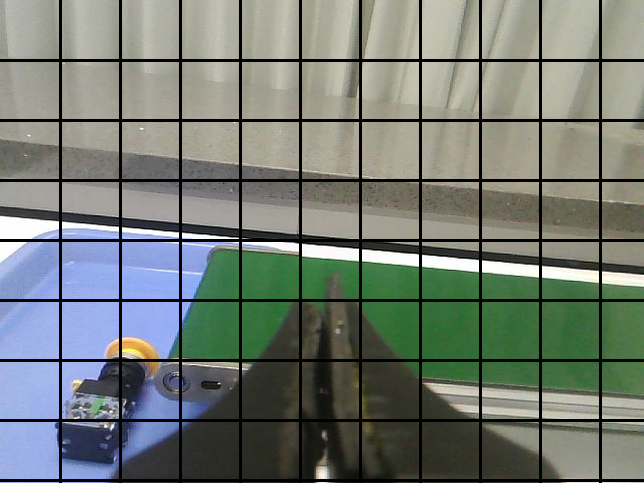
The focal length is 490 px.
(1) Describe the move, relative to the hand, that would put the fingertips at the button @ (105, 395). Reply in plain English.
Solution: It needs 13 cm left, 14 cm down and 16 cm forward.
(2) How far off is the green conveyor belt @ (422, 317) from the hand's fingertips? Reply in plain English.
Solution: Distance is 26 cm.
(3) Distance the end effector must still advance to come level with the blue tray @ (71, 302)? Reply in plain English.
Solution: Approximately 30 cm.
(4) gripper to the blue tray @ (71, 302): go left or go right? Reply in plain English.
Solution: Left!
